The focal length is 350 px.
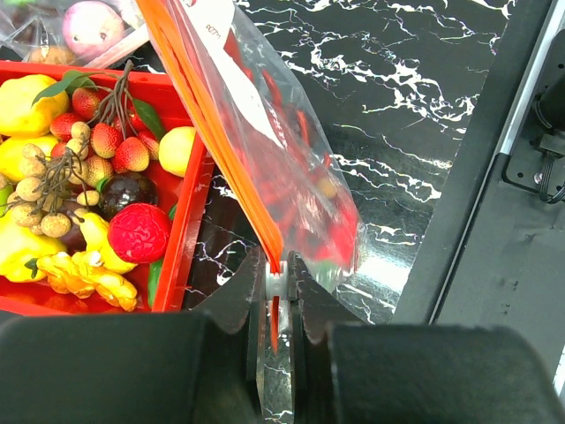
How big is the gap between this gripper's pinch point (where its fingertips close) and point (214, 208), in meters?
0.30

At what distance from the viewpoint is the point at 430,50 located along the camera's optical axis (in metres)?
0.43

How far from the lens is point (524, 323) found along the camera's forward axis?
352 mm

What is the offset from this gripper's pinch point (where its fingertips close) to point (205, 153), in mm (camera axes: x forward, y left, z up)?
(226, 84, 87)

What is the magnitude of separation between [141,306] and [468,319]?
0.36 m

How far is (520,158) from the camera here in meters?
0.38

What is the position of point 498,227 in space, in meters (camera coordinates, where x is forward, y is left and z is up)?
(0.376, -0.237, -0.014)

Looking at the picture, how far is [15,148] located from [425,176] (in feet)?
1.66

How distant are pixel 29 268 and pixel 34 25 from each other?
31.2 centimetres

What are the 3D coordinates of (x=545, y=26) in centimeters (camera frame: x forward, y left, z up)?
(41.7, -31.9, 23.0)

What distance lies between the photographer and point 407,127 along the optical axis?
0.42 m

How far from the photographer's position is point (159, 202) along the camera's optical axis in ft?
1.43

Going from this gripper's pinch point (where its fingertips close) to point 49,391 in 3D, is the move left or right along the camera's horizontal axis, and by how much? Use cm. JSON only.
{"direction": "left", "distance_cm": 1.9}

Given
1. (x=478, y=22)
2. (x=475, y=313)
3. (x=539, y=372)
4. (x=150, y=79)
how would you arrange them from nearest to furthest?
1. (x=539, y=372)
2. (x=475, y=313)
3. (x=150, y=79)
4. (x=478, y=22)

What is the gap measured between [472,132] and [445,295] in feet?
0.64

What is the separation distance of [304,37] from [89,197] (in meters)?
0.34

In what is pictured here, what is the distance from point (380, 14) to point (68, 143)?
0.42m

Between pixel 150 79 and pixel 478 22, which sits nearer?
pixel 150 79

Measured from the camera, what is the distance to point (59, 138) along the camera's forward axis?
16.44 inches

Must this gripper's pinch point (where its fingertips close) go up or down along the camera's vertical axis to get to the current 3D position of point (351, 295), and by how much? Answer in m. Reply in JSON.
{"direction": "down", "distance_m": 0.071}

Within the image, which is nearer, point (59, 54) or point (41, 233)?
point (41, 233)

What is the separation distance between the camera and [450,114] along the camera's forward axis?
41.1 centimetres

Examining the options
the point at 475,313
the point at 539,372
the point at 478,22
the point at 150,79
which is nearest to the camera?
the point at 539,372

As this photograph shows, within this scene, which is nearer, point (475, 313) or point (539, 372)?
point (539, 372)

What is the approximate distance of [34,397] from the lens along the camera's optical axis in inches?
1.16

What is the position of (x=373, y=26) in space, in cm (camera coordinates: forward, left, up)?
(45.0, -11.9, 24.9)

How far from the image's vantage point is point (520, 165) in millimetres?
379
